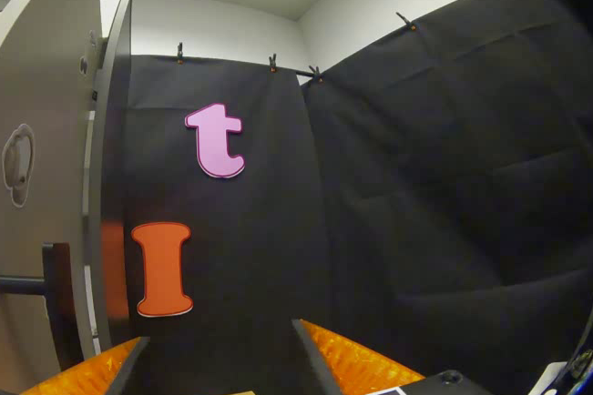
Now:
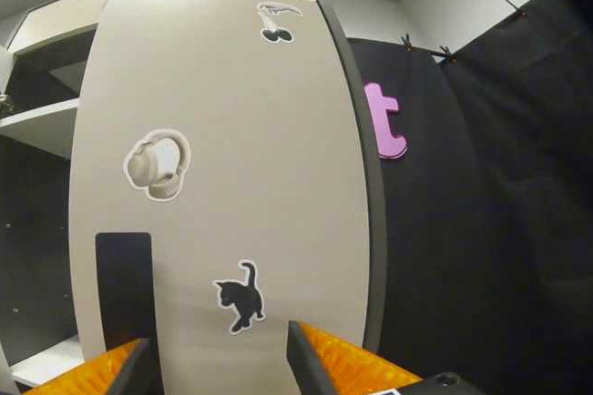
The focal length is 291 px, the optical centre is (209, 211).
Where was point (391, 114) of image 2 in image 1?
[231, 134]
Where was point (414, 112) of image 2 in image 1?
[258, 132]
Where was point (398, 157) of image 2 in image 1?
[232, 177]
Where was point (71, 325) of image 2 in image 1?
out of view
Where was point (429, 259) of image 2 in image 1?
[262, 273]
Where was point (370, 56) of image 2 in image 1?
[224, 77]
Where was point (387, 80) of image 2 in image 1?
[236, 101]
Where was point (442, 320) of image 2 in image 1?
[285, 331]
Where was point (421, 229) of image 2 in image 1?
[252, 244]
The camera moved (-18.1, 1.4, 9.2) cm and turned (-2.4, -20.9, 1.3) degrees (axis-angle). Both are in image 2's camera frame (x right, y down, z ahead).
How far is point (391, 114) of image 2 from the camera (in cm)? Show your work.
Match in image 1: (231, 134)
Lens distortion: too large to triangulate
Depth ≈ 74.9 cm
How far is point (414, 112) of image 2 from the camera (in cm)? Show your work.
Match in image 1: (258, 132)
Lens distortion: too large to triangulate
Depth ≈ 73.0 cm
